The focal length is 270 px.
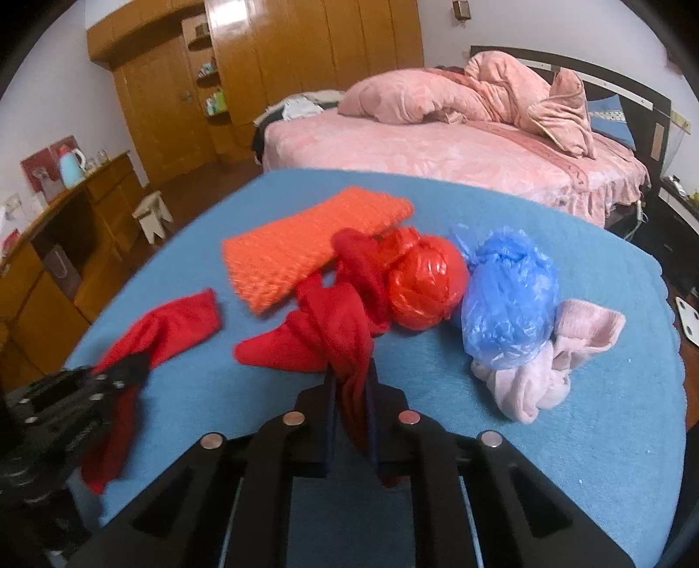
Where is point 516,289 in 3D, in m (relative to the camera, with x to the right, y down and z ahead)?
(0.080, -0.004, 0.112)

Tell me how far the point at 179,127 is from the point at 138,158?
2.153 feet

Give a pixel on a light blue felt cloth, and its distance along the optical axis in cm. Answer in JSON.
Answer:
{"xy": [546, 446], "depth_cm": 9.3}

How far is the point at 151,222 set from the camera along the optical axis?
4.470ft

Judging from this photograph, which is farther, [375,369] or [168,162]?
[168,162]

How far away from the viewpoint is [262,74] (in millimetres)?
1854

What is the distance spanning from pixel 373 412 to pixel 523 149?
805mm

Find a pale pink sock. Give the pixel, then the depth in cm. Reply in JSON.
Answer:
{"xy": [546, 372], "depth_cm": 9.2}

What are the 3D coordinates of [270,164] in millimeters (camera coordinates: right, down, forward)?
(-378, -637, 1132)

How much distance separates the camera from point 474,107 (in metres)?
0.727

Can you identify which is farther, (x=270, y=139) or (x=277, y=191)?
(x=270, y=139)

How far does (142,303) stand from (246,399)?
0.174 meters

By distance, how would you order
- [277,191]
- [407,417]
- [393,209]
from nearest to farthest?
[407,417], [393,209], [277,191]

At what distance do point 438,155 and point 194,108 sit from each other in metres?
3.178

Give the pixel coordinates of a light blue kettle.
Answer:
(72, 168)

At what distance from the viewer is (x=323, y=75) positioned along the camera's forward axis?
208.0cm

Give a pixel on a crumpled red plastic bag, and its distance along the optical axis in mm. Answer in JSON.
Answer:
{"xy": [426, 284], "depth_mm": 123}

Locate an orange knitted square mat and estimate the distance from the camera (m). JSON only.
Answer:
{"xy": [306, 258], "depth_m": 0.172}

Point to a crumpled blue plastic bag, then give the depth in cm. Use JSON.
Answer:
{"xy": [511, 297], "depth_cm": 11.1}

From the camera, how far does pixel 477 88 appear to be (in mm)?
727

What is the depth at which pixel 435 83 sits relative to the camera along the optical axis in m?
0.626

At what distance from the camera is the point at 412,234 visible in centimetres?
12.8

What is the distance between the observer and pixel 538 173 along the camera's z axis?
1.477 ft
